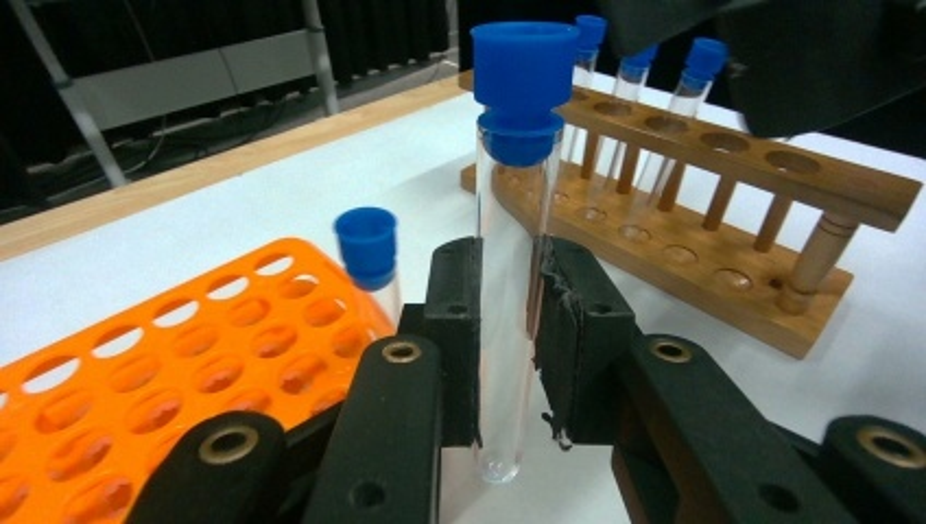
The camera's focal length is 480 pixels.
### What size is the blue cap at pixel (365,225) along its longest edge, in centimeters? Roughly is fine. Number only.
2

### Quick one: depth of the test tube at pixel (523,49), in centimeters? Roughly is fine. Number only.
6

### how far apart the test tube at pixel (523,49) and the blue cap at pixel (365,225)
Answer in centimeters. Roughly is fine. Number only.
8

